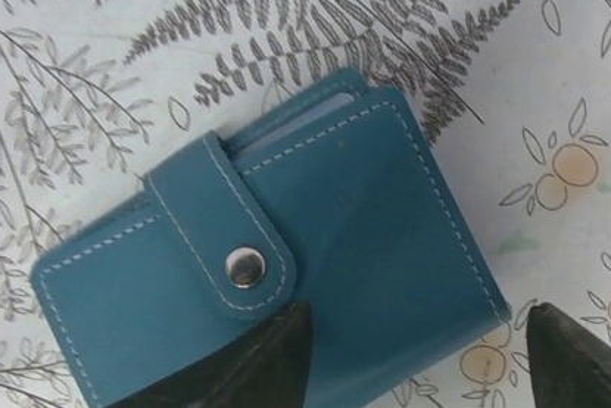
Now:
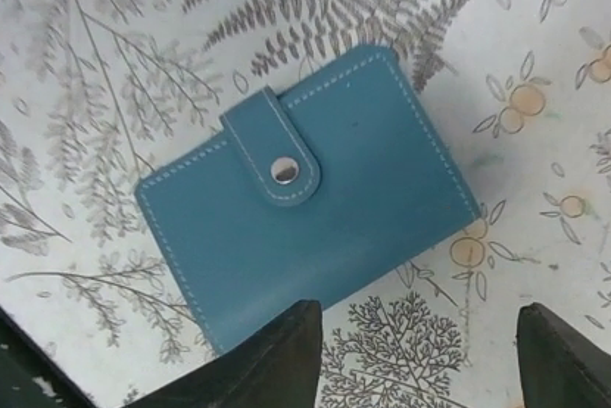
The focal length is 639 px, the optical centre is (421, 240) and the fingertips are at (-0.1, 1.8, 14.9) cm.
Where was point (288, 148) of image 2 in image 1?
[249, 235]
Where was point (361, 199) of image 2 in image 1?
[351, 310]
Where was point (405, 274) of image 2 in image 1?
[401, 392]
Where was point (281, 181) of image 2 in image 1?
[241, 285]
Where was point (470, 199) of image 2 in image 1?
[497, 299]
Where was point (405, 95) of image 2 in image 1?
[422, 162]
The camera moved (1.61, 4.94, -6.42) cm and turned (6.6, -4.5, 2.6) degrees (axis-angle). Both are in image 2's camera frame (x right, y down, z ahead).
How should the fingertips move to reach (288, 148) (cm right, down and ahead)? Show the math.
Match in image 1: (249, 235)
Lens distortion: small
Corrected for the turn = (249, 235) rotated by (-6.6, 4.5, -2.6) degrees = (303, 315)
Disparity in y = 315 − 148 = 167 px
Pixels from centre = 315 − 240 = 75 px
Depth = (focal length × move down − pixels from centre × move ahead) / disparity = (639 × 4.94 − 75 × (-6.42)) / 167 = (3156.66 − (-481.5)) / 167 = 3638.16 / 167 = 21.8 cm
Right of the camera = (x − centre x) × depth / focal length = (288 − 421) × 21.8 / 639 = -4.5 cm
Down from the camera = (y − centre y) × depth / focal length = (148 − 240) × 21.8 / 639 = -3.1 cm
From the fingertips = (right, down, depth) − fingertips = (-4.5, -3.1, 21.8) − (-0.1, 1.8, 14.9) = (-4.4, -4.9, 6.9) cm
Would the fingertips close on that exact spot? no
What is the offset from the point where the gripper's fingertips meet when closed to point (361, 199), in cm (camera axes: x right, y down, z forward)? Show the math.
Match in image 1: (351, 310)
Lens distortion: small
Corrected for the turn = (351, 310) rotated by (-6.6, 4.5, -2.6) degrees = (406, 387)
Disparity in y = 387 − 199 = 188 px
Pixels from centre = 387 − 240 = 147 px
Depth = (focal length × move down − pixels from centre × move ahead) / disparity = (639 × 4.94 − 147 × (-6.42)) / 188 = (3156.66 − (-943.74)) / 188 = 4100.4 / 188 = 21.8 cm
Right of the camera = (x − centre x) × depth / focal length = (361 − 421) × 21.8 / 639 = -2.0 cm
Down from the camera = (y − centre y) × depth / focal length = (199 − 240) × 21.8 / 639 = -1.4 cm
From the fingertips = (right, down, depth) − fingertips = (-2.0, -1.4, 21.8) − (-0.1, 1.8, 14.9) = (-1.9, -3.2, 6.9) cm
Would the fingertips close on that exact spot? no
